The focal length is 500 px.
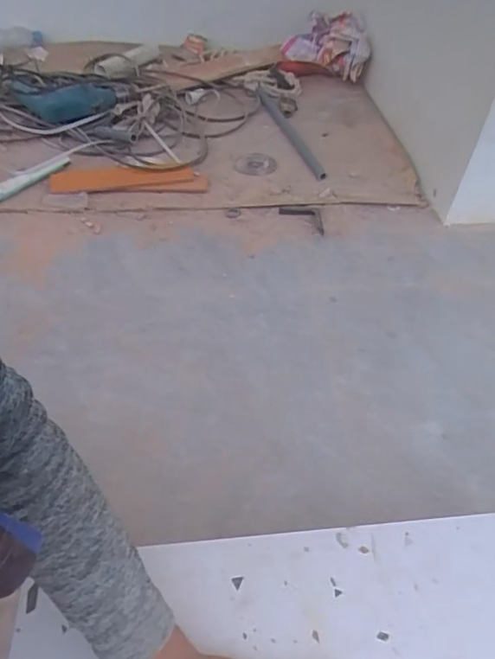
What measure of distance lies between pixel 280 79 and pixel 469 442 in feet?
3.67

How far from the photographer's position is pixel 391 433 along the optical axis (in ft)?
2.32

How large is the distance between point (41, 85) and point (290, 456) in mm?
1137

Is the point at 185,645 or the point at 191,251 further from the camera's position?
the point at 191,251

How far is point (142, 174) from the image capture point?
3.656 feet

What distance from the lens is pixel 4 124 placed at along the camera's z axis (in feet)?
3.96

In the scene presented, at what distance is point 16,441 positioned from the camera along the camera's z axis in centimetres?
36.0

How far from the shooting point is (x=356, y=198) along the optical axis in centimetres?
108.2

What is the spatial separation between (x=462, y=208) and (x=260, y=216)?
46.1 cm

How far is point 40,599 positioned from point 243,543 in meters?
0.19

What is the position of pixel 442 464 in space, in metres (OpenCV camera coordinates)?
(0.264, 0.183, 0.680)

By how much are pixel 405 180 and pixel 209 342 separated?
62.2 cm

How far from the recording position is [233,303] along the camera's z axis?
87.1 cm

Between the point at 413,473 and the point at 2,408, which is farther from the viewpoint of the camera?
the point at 413,473

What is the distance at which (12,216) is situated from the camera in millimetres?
1018

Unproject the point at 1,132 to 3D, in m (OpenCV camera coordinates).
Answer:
(-0.588, -0.470, 1.200)

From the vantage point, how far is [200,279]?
925 millimetres

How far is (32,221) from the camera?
1.01m

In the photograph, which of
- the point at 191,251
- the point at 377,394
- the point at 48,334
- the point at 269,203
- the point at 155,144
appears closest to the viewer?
the point at 377,394

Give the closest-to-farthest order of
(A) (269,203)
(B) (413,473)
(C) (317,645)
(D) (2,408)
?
(D) (2,408)
(C) (317,645)
(B) (413,473)
(A) (269,203)

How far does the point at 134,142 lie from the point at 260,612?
3.342ft

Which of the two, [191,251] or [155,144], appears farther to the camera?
[155,144]

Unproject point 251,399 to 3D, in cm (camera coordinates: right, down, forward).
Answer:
(0.6, 10.3, 74.2)
